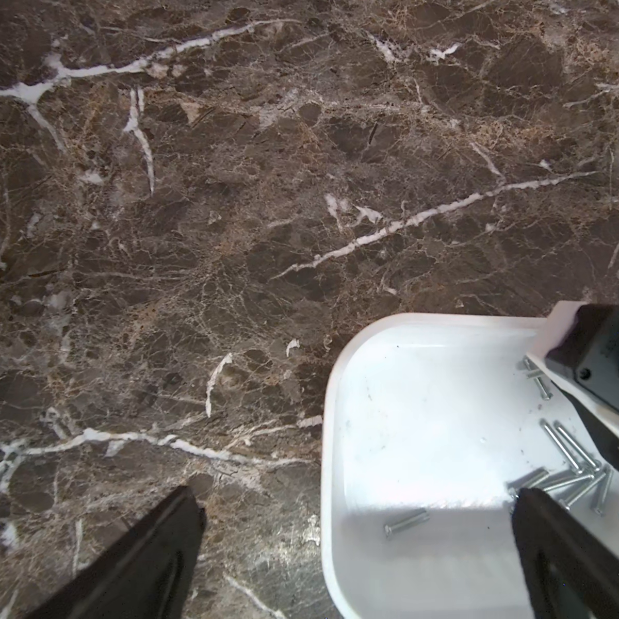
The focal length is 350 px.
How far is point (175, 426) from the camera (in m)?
0.231
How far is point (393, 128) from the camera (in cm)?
26.9
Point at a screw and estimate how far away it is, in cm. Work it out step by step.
Pixel: (419, 517)
Edges: (384, 532), (428, 512)
Apparent size = sqrt((428 - 384)^2 + (532 - 512)^2) = 48 px
Real size: about 3.3 cm
Distance from the camera = focal length * real size / apparent size = 350 * 3.3 / 48 = 24.1 cm
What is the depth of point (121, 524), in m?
0.222
